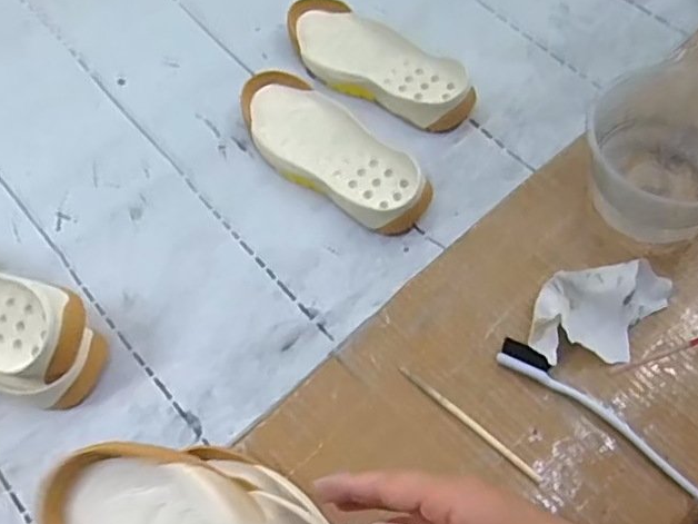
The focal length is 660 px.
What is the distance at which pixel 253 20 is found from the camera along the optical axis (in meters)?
0.738

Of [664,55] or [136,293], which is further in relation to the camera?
[664,55]

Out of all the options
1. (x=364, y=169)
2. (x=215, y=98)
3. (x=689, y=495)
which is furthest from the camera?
(x=215, y=98)

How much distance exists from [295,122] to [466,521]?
44.9 centimetres

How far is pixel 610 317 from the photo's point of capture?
0.476m

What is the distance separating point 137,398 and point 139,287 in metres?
0.101

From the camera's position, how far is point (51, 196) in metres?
0.640

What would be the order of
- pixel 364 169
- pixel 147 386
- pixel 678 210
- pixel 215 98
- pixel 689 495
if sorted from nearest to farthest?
pixel 689 495 → pixel 678 210 → pixel 147 386 → pixel 364 169 → pixel 215 98

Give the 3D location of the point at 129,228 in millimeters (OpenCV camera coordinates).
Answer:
(-188, -26, 616)

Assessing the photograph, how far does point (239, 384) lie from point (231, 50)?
0.366 meters

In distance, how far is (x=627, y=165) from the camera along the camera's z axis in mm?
538

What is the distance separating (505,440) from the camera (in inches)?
17.53

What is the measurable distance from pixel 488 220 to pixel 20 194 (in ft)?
1.372

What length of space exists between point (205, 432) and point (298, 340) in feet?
0.326

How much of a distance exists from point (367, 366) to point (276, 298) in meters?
0.115

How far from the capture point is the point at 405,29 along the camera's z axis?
0.715m

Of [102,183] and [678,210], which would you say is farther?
[102,183]

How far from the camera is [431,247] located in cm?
57.5

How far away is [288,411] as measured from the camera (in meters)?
0.475

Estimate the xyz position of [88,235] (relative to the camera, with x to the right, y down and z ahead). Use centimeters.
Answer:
(-22.3, -1.9, 61.6)

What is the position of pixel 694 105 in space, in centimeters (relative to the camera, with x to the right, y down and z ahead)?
(28.8, -13.0, 53.7)

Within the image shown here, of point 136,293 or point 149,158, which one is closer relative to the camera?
point 136,293

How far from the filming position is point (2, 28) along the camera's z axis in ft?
2.495
